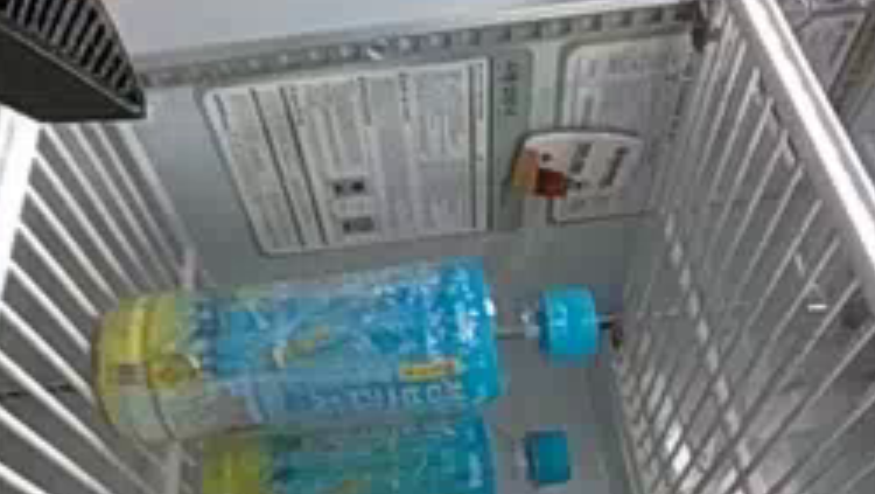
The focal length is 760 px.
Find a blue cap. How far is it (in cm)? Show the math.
Pixel: (568, 310)
Edges: (568, 289), (568, 362)
Size in the image = 362 − 289 = 73 px
Actual size ≈ 3.1 cm
Depth = focal length × actual size / size in the image = 760 × 3.1 / 73 = 32.3 cm
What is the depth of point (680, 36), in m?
0.363
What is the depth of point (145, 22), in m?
0.330
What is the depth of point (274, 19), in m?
0.336
